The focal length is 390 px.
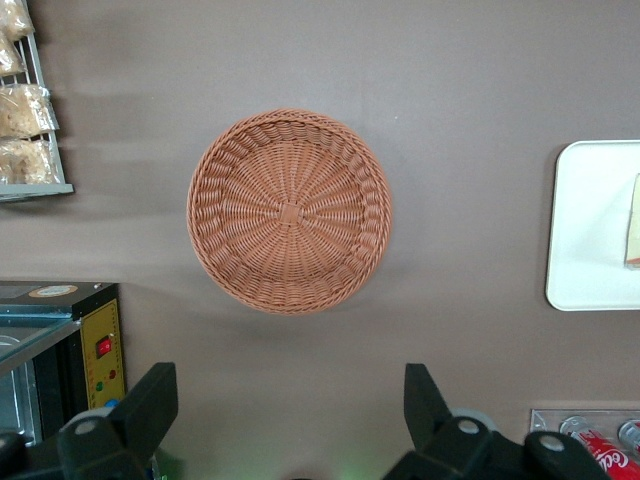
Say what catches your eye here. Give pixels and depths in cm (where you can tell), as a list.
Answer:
- basket (289, 211): 59.2 cm
- sandwich (633, 222)

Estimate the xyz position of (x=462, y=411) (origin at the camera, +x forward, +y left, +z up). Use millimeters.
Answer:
(599, -217, -258)

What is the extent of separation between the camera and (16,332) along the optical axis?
1.596 ft

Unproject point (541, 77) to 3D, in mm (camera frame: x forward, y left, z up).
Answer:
(567, -322, 247)

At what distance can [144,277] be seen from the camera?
623 millimetres

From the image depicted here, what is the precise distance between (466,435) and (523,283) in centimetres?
59.3

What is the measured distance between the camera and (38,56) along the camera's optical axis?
567mm

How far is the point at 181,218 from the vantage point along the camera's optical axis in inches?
23.89

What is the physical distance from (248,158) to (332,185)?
131 millimetres

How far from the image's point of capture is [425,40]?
559 mm

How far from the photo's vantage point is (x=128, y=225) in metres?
0.610

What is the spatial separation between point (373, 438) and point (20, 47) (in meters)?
0.808

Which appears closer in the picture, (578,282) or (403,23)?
(403,23)

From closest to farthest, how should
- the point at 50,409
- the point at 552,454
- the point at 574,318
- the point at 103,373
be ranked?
1. the point at 552,454
2. the point at 50,409
3. the point at 103,373
4. the point at 574,318

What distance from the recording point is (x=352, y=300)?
627 mm

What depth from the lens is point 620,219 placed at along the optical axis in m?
0.600

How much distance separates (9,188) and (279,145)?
0.353 metres

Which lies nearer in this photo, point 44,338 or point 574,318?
point 44,338
